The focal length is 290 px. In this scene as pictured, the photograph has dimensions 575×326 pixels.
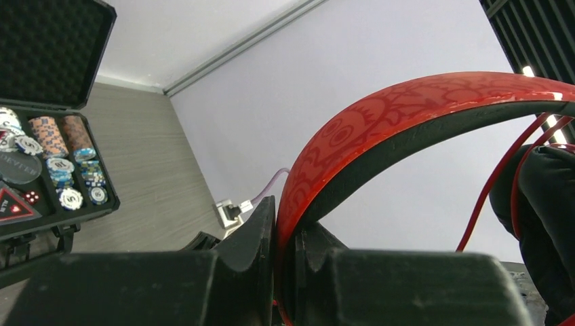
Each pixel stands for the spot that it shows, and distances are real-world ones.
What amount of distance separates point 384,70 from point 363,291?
0.885 meters

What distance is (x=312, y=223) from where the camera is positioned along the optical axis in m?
0.099

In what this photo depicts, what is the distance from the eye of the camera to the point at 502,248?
765mm

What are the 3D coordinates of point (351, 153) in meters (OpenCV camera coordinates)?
(0.019, -0.003, 0.088)

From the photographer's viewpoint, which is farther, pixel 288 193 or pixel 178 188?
pixel 178 188

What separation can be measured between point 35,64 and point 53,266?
2.066 ft

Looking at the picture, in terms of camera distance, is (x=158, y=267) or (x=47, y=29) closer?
(x=158, y=267)

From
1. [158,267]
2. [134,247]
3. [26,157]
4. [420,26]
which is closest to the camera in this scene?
[158,267]

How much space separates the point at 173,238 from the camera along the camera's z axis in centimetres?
73.5

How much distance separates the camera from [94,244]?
1.805ft

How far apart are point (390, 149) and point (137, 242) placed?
0.680 m

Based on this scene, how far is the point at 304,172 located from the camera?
0.327 feet

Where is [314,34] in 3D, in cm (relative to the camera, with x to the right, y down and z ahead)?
(8.0, -38.6, 87.0)

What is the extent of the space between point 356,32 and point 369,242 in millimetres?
611

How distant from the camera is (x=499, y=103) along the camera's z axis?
0.277 feet

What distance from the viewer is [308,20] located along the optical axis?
0.872m

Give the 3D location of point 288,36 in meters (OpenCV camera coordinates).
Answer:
(0.004, -0.391, 0.890)

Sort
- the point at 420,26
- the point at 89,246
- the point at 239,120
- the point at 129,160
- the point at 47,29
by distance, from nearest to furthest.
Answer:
the point at 47,29, the point at 89,246, the point at 129,160, the point at 420,26, the point at 239,120

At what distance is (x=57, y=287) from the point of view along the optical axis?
0.035 metres

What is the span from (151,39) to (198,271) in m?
0.821

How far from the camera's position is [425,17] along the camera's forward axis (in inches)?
31.22

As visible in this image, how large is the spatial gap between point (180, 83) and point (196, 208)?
0.422m
